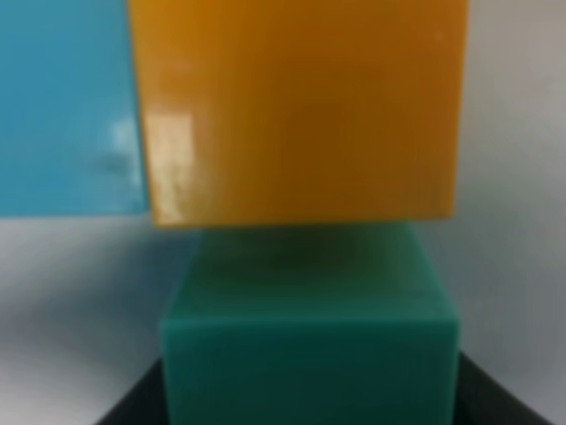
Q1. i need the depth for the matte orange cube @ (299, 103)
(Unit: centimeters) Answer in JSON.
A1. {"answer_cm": 7}

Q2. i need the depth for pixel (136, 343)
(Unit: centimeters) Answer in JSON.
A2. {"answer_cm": 11}

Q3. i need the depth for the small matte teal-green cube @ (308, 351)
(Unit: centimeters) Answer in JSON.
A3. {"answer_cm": 7}

